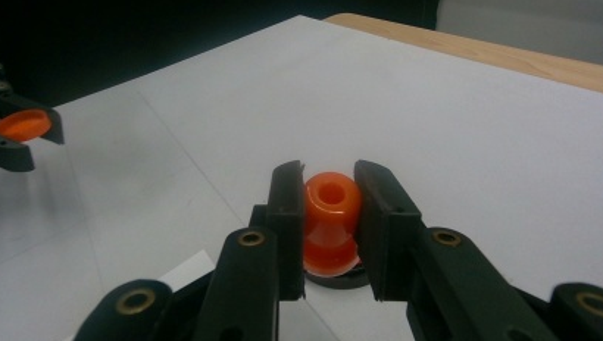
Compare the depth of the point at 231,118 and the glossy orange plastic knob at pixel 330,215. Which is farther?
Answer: Of the point at 231,118 and the glossy orange plastic knob at pixel 330,215, the more remote from the camera is the point at 231,118.
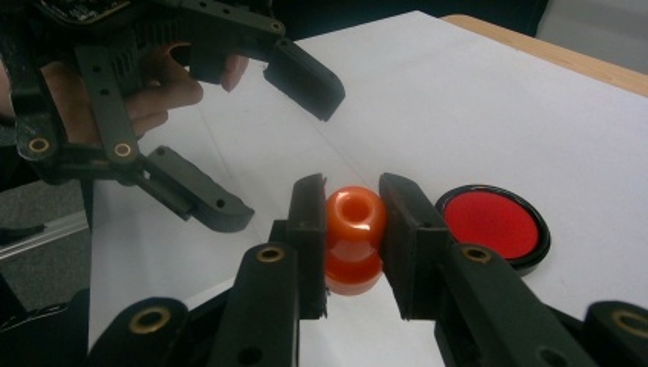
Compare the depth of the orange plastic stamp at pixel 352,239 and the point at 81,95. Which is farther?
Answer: Of the orange plastic stamp at pixel 352,239 and the point at 81,95, the more remote from the camera is the point at 81,95.
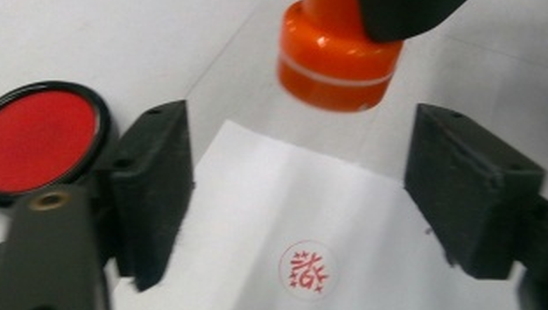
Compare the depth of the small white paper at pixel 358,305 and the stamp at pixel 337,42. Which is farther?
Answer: Of the small white paper at pixel 358,305 and the stamp at pixel 337,42, the more remote from the camera is the small white paper.
